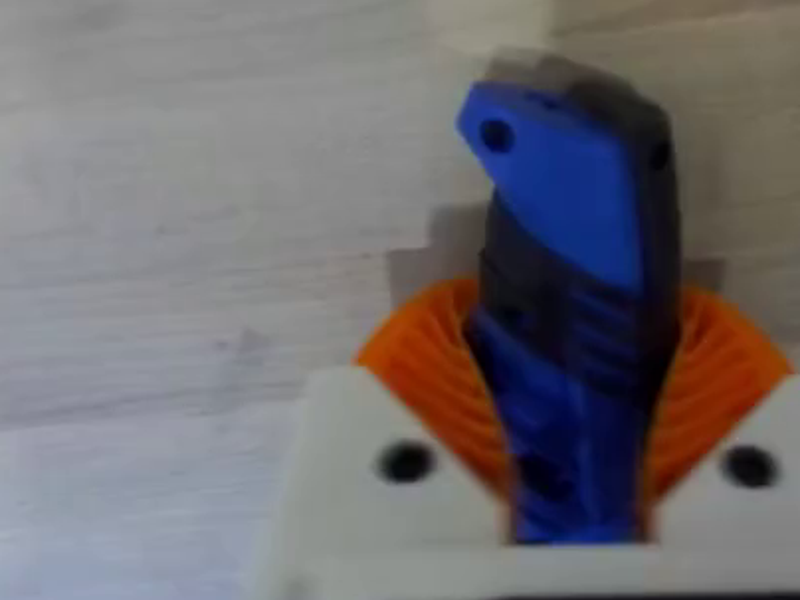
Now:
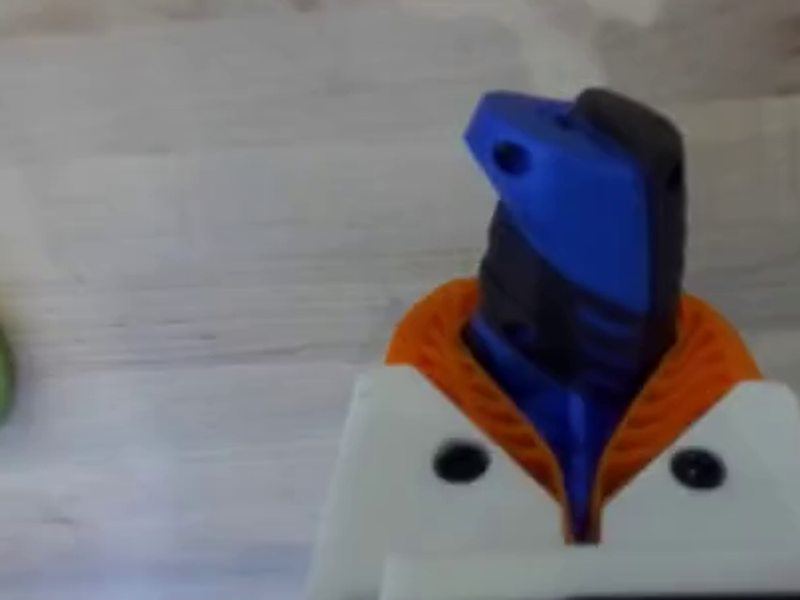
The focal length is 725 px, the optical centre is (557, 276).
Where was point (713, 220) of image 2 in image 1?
[736, 197]
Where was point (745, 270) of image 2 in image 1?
[780, 265]
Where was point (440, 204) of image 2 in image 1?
[312, 193]
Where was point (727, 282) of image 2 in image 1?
[754, 282]
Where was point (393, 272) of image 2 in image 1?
[254, 293]
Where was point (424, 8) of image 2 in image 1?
out of view
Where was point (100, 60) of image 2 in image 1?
out of view
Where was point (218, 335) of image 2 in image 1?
[10, 391]
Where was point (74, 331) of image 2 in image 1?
out of view
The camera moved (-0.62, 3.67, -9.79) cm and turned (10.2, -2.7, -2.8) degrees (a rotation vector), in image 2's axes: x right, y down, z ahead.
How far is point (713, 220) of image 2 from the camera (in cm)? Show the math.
Same point in image 1: (736, 197)
Lens distortion: small
With the camera's turn undone = (736, 197) rotated by (-10.2, 2.7, 2.8) degrees = (773, 336)
Disparity in y = 336 − 220 = 116 px
Pixels from centre = 336 − 276 = 60 px
Depth = (focal length × move down − pixels from centre × move ahead) ÷ disparity = (725 × 3.67 − 60 × (-9.79)) ÷ 116 = (2660.75 − (-587.4)) ÷ 116 = 3248.15 ÷ 116 = 28.0 cm
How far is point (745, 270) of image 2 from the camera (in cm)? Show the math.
Same point in image 1: (780, 265)
Lens distortion: small
With the camera's turn undone = (780, 265) rotated by (-10.2, 2.7, 2.8) degrees = (819, 408)
Disparity in y = 408 − 270 = 138 px
Pixels from centre = 408 − 276 = 132 px
Depth = (focal length × move down − pixels from centre × move ahead) ÷ disparity = (725 × 3.67 − 132 × (-9.79)) ÷ 138 = (2660.75 − (-1292.28)) ÷ 138 = 3953.03 ÷ 138 = 28.6 cm
